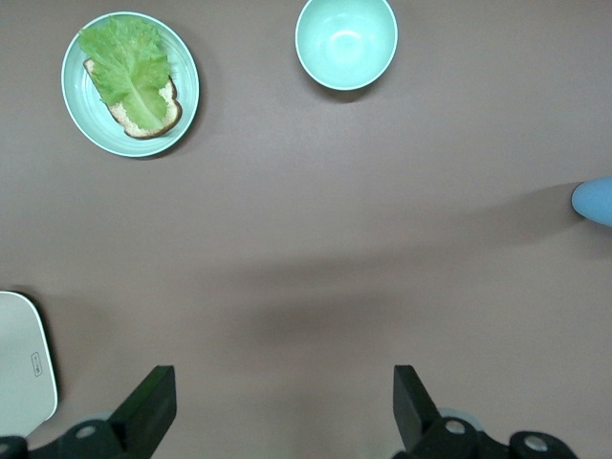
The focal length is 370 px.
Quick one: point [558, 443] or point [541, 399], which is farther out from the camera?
Point [541, 399].
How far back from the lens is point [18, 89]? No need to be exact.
~55 cm.
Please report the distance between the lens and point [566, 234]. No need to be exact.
~57 cm.
